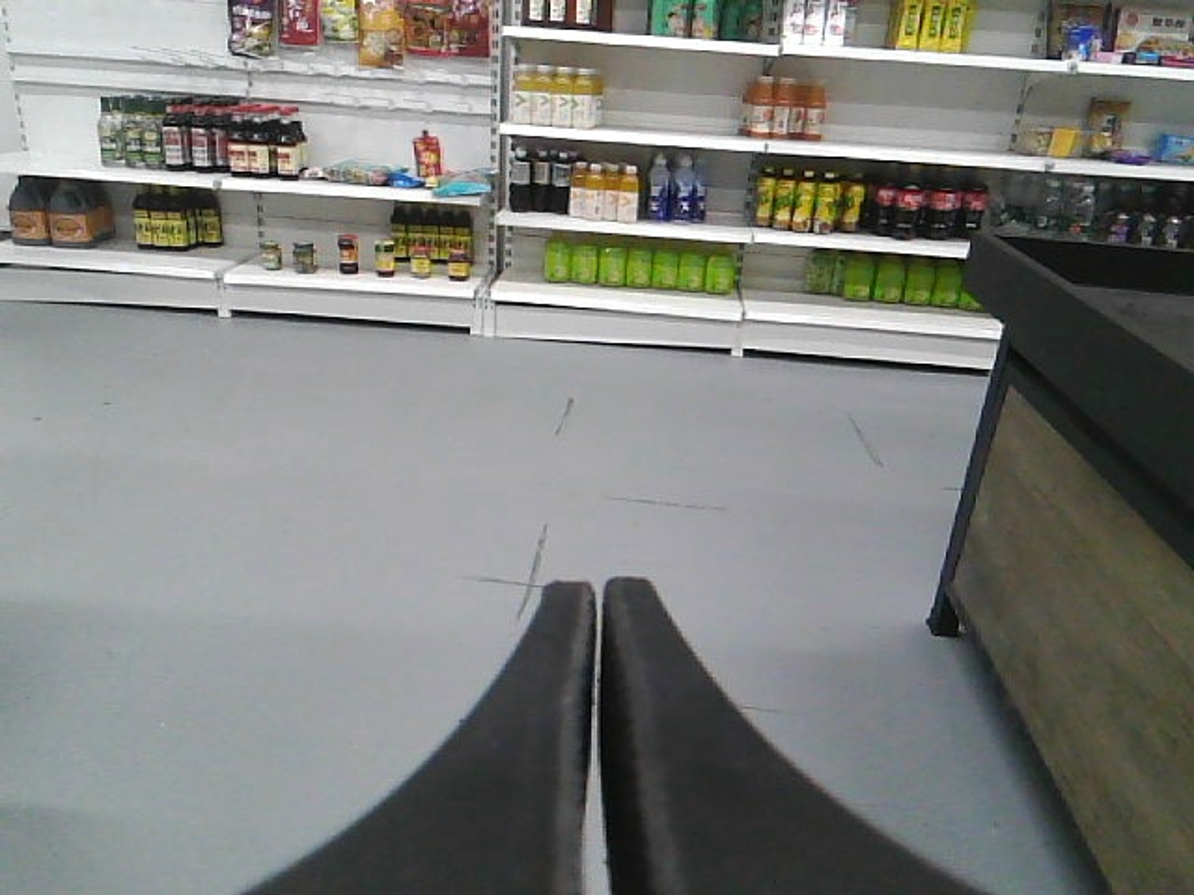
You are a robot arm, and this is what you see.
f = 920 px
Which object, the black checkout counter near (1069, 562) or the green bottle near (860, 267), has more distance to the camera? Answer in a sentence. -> Of the black checkout counter near (1069, 562) and the green bottle near (860, 267), the one sitting further away is the green bottle.
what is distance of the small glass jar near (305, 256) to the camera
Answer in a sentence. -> As far as I can tell, the small glass jar near (305, 256) is 331.8 centimetres from the camera.
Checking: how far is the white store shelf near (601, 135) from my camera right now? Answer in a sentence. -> As far as I can tell, the white store shelf near (601, 135) is 311.9 centimetres from the camera.
